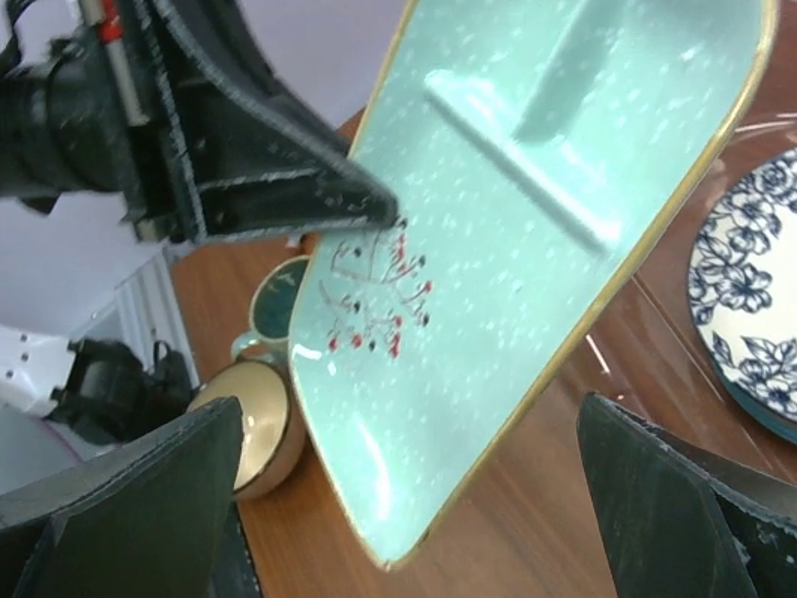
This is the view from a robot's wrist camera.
To bring the small bowl at pixel column 267, row 428 to the middle of the view, should the viewport pan left or right?
A: left B: right
Answer: A
If the small bowl at pixel column 267, row 428 swapped spots with whatever lies at the centre of the frame, would the small bowl at pixel column 267, row 428 head right or left?
A: left B: right
Answer: B
